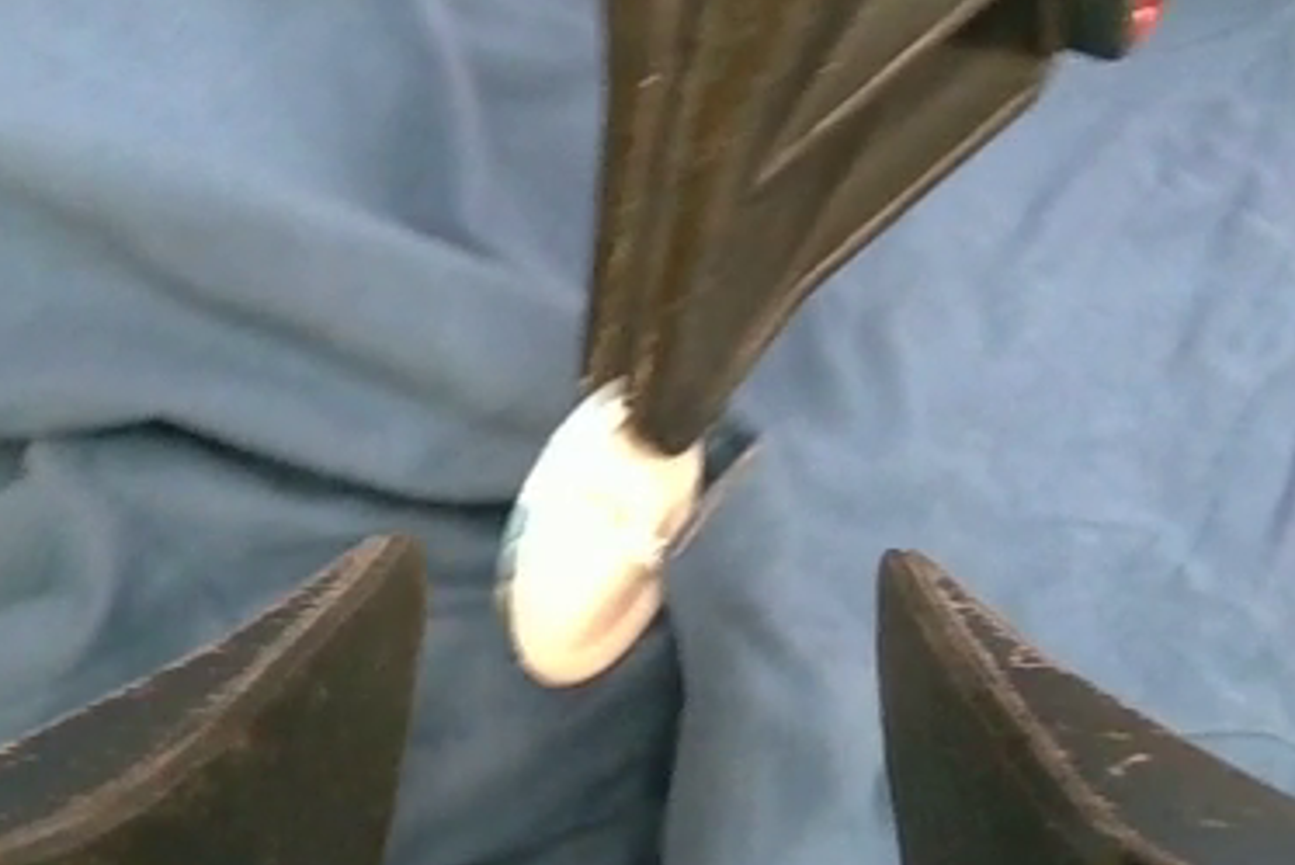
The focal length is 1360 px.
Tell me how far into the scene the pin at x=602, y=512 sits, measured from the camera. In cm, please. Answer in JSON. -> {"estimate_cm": 17.2}
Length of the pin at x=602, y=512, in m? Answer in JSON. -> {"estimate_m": 0.034}
